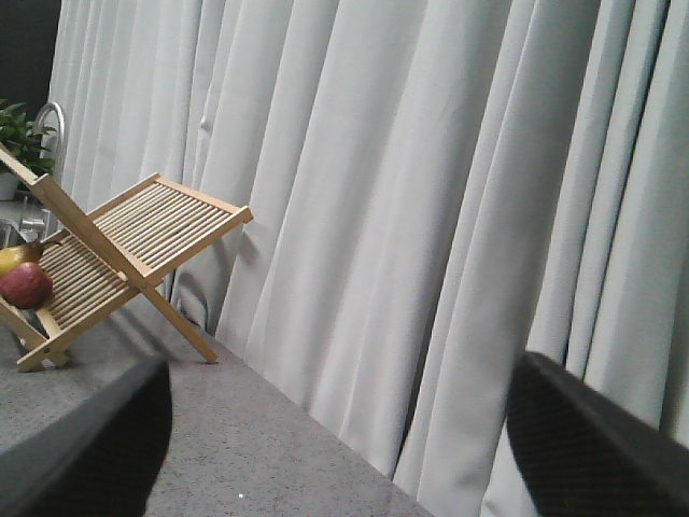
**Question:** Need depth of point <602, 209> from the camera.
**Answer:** Maybe 497 mm.

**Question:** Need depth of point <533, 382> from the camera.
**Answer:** Maybe 106 mm.

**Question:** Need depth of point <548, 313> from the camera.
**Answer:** Maybe 521 mm.

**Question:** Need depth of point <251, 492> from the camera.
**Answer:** Maybe 582 mm.

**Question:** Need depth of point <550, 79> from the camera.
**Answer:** Maybe 565 mm.

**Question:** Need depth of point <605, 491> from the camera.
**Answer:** Maybe 82 mm.

